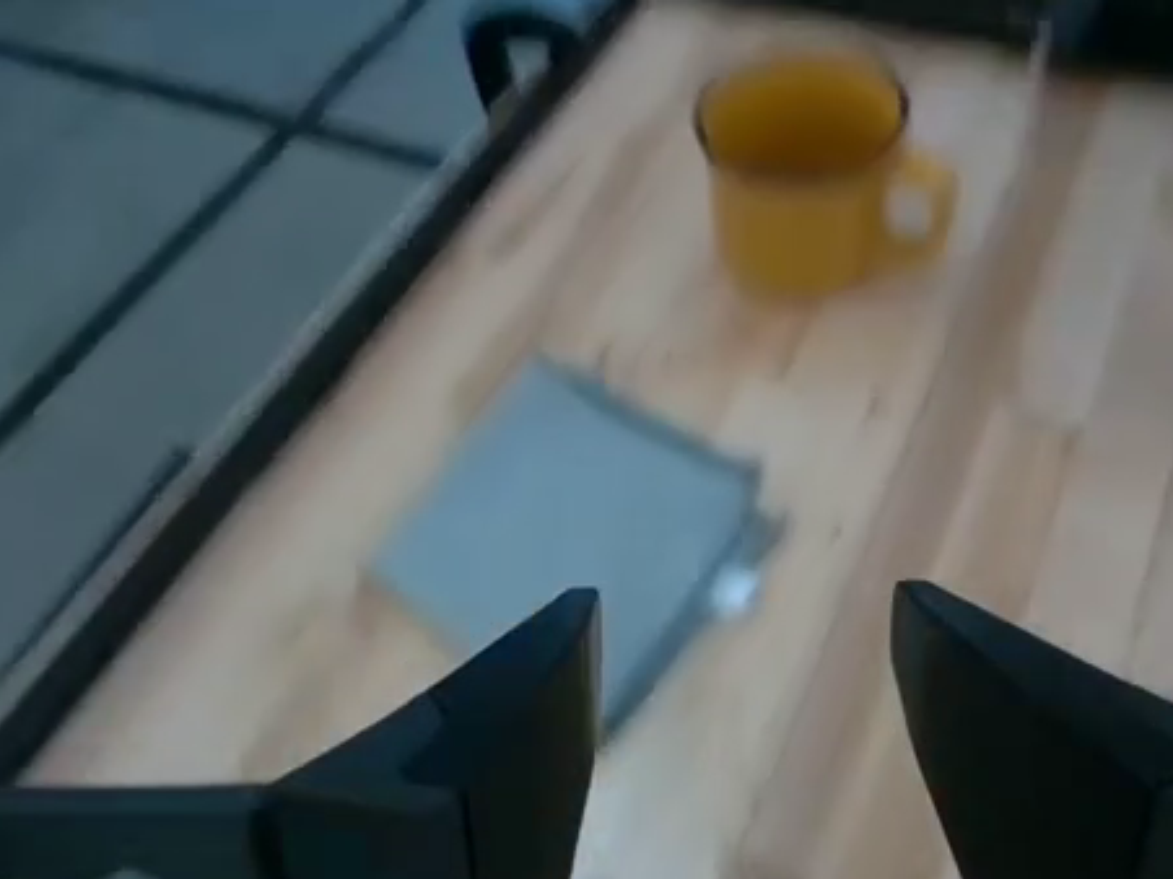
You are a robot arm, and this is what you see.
For the quickest grab of the yellow mug at (831,195), should the gripper parked at the right or left edge of the picture be used?
Right
If this image were projected onto a see-through screen, is the yellow mug at (831,195) on the right or left for viewers on the projector's side?
Right
